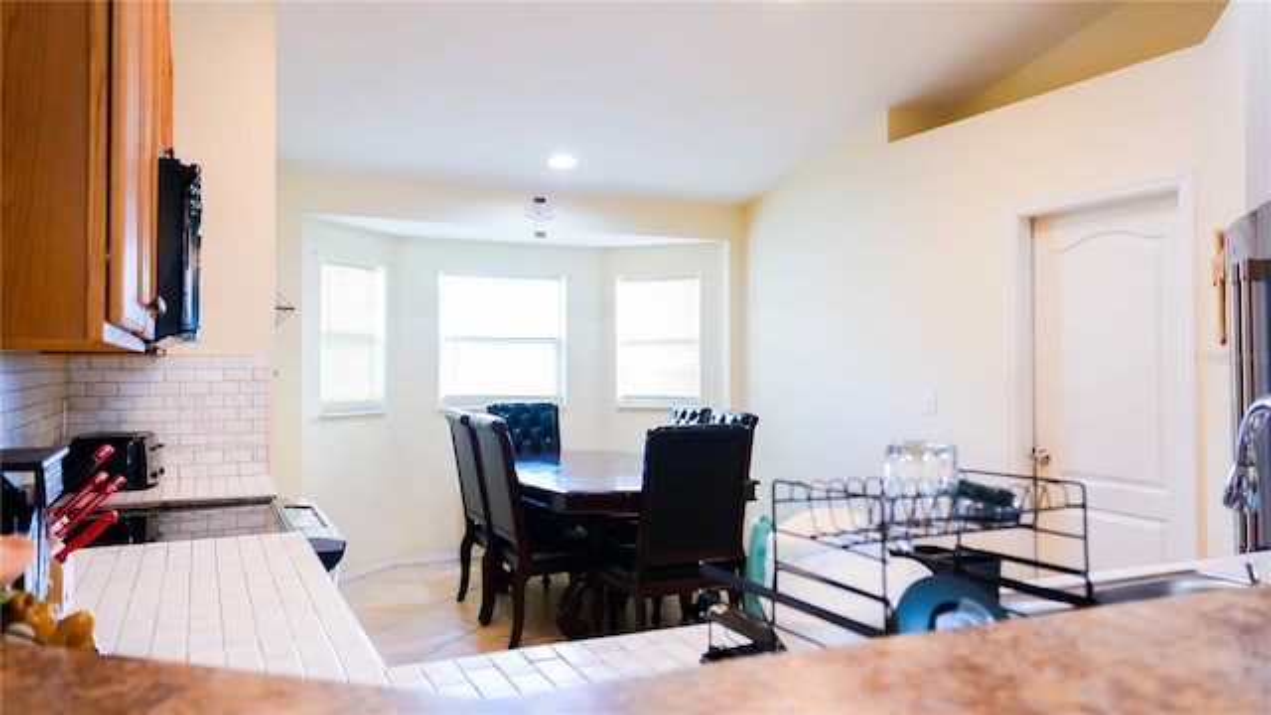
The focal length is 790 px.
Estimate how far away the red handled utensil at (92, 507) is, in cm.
132.1
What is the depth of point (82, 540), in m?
1.153
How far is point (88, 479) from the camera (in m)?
2.162
